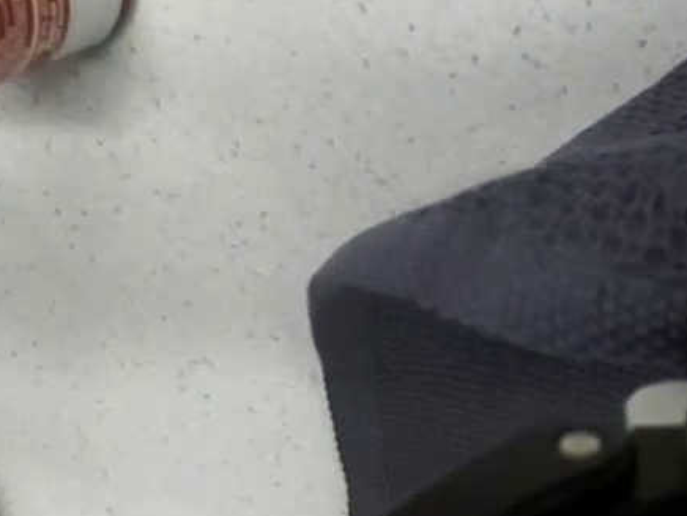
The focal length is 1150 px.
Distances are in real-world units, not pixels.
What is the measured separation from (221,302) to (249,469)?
0.071m

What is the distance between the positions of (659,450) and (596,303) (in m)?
0.060

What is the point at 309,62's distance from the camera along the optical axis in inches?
14.10

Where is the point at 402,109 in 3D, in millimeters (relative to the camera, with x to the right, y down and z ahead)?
(18, -45, 349)

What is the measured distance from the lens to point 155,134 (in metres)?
0.400

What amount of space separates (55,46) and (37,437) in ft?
0.653

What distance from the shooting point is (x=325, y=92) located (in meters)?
0.360

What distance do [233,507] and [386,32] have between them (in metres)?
0.208

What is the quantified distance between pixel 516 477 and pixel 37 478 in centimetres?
42.4

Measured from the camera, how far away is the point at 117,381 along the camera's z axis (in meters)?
0.459

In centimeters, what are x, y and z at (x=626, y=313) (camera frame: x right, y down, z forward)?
(4.4, 0.9, 17.5)

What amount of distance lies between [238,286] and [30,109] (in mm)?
94

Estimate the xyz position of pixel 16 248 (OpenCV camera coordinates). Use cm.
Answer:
(-11.8, -0.4, 45.5)

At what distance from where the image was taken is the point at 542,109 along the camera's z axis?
32.6 centimetres

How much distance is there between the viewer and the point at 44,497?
51.0cm

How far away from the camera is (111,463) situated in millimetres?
482

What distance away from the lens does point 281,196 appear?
0.385m

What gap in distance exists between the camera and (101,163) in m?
0.416
